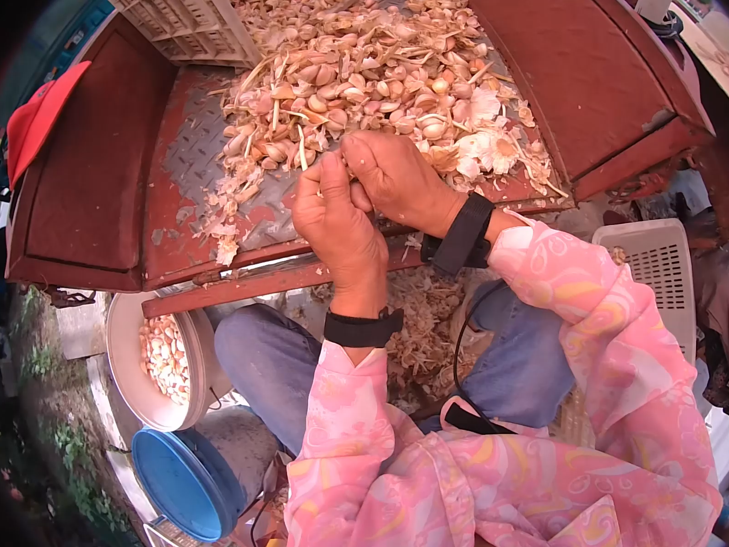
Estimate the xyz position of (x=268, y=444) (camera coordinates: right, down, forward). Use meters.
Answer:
(-0.267, 0.458, 0.630)

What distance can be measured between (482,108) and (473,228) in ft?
0.683

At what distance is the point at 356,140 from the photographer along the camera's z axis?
20.4cm

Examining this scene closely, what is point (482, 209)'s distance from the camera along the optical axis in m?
0.203

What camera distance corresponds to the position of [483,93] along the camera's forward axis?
0.929 ft

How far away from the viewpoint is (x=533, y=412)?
281 millimetres

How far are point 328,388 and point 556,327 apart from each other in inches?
9.49

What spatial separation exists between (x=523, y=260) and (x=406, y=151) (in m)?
0.125

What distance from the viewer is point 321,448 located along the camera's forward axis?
22.9 centimetres

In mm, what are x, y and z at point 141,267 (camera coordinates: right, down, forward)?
(-346, -11, 337)

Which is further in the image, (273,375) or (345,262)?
(273,375)

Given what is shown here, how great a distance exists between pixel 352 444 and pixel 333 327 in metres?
0.119

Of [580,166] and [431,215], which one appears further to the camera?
[580,166]

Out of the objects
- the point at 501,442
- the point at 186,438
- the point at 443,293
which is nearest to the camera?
the point at 501,442

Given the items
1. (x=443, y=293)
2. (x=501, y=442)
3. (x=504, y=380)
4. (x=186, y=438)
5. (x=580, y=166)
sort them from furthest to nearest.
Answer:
(x=443, y=293) → (x=186, y=438) → (x=504, y=380) → (x=580, y=166) → (x=501, y=442)

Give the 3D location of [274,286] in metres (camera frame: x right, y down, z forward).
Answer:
(-0.104, 0.014, 0.318)

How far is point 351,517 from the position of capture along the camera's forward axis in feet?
0.556

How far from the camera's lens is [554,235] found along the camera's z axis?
0.190m

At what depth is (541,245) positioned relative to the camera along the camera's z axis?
0.190 m

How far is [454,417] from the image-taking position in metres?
0.315

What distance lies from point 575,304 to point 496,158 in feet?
0.610

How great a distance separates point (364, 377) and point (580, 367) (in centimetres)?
22.2

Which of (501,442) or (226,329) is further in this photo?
(226,329)
